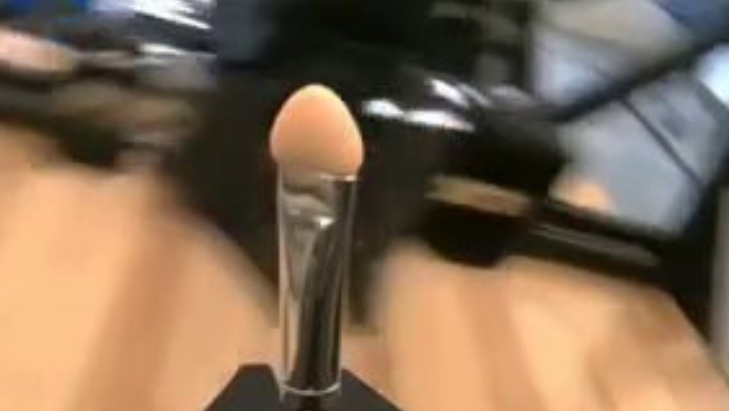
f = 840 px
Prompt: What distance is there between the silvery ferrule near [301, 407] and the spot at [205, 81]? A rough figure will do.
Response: 21 cm

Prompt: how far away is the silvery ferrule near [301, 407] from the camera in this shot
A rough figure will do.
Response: 9 cm

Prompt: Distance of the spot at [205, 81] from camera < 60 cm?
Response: yes

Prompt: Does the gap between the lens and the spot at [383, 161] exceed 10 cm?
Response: yes

